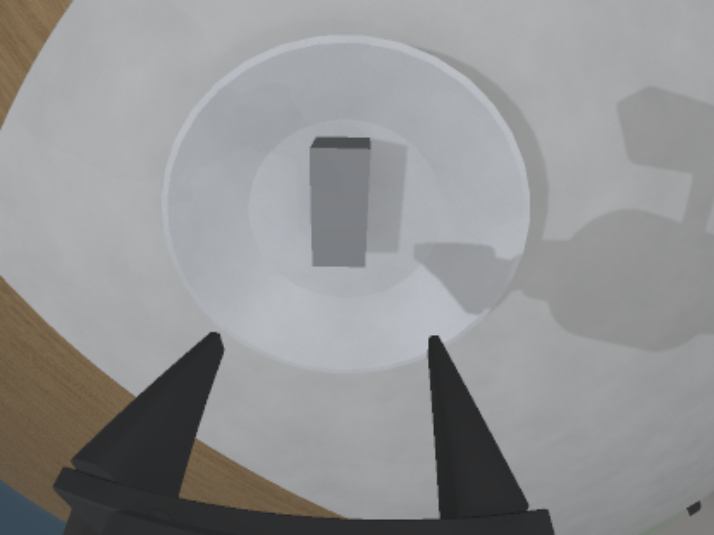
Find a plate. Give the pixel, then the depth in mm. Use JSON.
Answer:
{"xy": [417, 203], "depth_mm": 179}

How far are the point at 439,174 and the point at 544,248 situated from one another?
0.07 meters

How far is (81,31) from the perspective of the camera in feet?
0.44

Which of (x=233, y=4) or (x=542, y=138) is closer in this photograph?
(x=233, y=4)

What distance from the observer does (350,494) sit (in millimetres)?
332

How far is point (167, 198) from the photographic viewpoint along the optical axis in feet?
0.51

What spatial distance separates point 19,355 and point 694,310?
216.1 cm

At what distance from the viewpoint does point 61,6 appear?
0.67 m

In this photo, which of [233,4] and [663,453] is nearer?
[233,4]

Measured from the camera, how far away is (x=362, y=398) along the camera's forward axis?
25.5 cm

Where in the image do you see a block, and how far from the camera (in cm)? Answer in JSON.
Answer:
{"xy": [339, 200], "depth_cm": 15.6}

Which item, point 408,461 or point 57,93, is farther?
point 408,461

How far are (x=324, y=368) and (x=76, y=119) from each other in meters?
0.19

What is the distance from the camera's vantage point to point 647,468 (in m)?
0.35

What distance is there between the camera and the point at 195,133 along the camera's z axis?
0.14 m

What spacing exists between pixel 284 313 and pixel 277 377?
0.211 ft

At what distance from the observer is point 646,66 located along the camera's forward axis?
138 mm

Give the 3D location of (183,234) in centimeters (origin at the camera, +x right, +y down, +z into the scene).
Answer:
(-8.0, -1.5, 16.8)

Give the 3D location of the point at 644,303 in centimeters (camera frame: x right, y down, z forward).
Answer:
(19.3, 2.2, 21.3)
